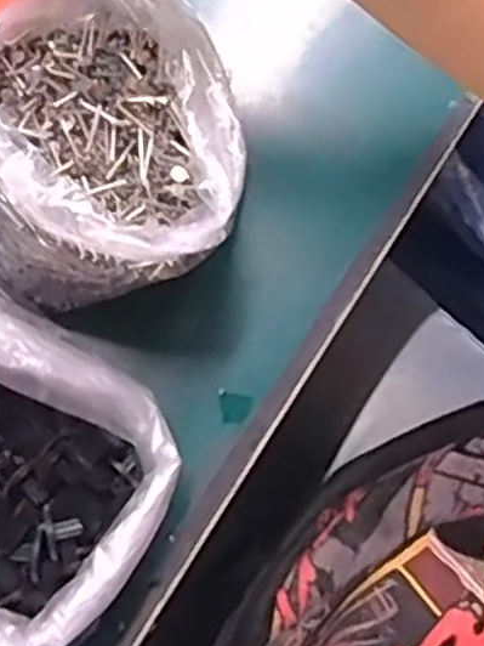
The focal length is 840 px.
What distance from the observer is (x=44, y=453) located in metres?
0.341

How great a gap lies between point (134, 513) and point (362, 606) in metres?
0.085

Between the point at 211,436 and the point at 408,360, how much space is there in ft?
0.763

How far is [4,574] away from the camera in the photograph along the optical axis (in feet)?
1.107

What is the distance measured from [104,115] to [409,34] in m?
0.120

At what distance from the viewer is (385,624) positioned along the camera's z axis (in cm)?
28.4

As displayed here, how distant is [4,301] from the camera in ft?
1.071

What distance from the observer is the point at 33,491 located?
0.338 meters

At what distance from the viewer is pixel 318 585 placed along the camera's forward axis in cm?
44.0

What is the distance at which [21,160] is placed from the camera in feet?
0.902

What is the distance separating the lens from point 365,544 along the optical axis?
42.4 cm

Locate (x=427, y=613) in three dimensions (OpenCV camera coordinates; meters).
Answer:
(0.055, 0.086, 0.284)

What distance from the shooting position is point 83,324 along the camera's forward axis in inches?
14.41

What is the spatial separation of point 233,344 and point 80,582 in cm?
12.4

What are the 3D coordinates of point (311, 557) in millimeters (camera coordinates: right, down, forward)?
(32, 114, 451)

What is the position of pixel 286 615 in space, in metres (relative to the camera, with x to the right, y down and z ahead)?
(0.020, 0.141, 0.453)
